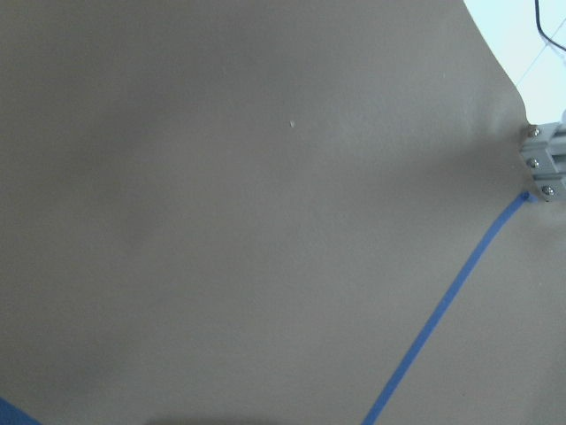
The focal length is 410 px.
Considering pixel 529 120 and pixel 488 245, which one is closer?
pixel 488 245

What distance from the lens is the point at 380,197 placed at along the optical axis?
0.32m

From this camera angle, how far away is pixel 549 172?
382mm

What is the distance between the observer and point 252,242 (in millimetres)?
268

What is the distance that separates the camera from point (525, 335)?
0.38 metres

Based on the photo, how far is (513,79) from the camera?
386 millimetres

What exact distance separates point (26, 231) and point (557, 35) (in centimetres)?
50.1

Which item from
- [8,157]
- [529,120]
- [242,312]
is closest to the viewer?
[8,157]

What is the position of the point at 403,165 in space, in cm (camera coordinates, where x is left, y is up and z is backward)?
(-9.6, 3.9, -32.6)

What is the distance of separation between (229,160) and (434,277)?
0.635 ft

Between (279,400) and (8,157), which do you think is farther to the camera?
(279,400)

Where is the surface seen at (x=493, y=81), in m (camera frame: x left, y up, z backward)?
(-0.193, 0.121, -0.374)

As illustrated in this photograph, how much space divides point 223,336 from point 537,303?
30.9cm

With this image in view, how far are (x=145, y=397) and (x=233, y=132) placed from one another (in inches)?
6.61

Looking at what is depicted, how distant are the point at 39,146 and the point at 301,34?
0.18 metres

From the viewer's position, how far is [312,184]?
290 millimetres

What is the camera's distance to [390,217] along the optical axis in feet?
1.04

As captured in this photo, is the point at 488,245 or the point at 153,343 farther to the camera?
the point at 488,245

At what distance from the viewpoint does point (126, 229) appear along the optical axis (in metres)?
0.23

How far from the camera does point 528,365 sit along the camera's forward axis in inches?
14.96

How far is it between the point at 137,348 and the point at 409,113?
0.26 meters

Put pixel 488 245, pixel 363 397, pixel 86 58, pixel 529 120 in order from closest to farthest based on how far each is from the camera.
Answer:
pixel 86 58, pixel 363 397, pixel 488 245, pixel 529 120

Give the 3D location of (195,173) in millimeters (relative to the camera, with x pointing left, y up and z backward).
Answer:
(54, 25, -254)
